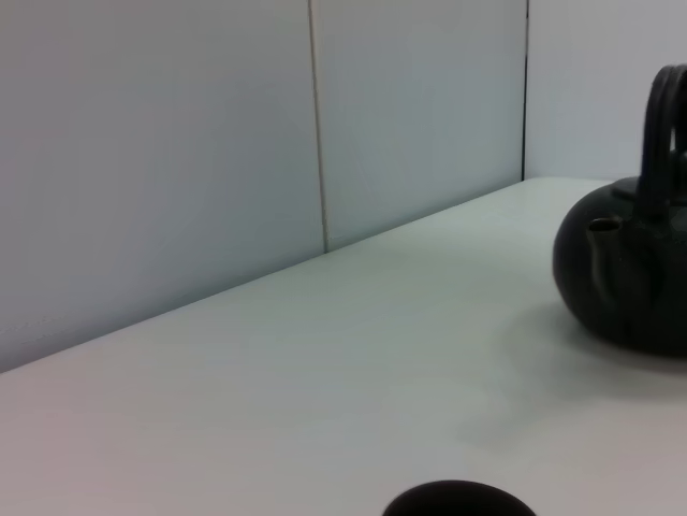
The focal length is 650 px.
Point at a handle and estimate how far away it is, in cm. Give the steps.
Location: (667, 120)
Edge pixels: (657, 216), (673, 66)
Size in pixels = √((673 - 657)² + (216 - 66)²) = 151 px
Real size ≈ 8.3 cm
Distance from the camera = focal length × real size / size in pixels = 650 × 8.3 / 151 = 35.7 cm
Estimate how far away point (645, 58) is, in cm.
77.7
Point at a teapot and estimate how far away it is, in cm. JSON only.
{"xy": [630, 295], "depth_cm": 34.0}
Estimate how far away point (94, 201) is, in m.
0.443
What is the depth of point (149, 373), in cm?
39.6
